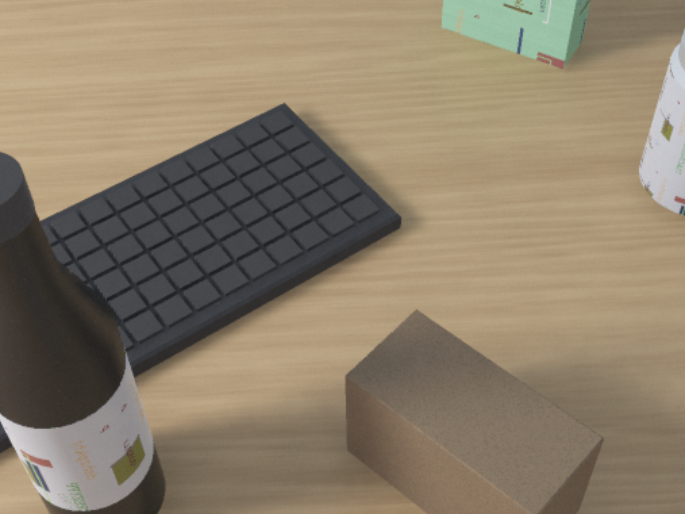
How long would a straight line from the surface at <650, 167> to the bottle at <52, 360> be? 40.1 cm
Which object, the box at <469, 442> or the surface at <161, 257>, has more distance to the camera? The surface at <161, 257>
What's the distance from my viewpoint to the surface at <519, 391>? 48.9 cm
Now determine: the bottle at <52, 360> or the surface at <299, 246>, which is farther from the camera? The surface at <299, 246>
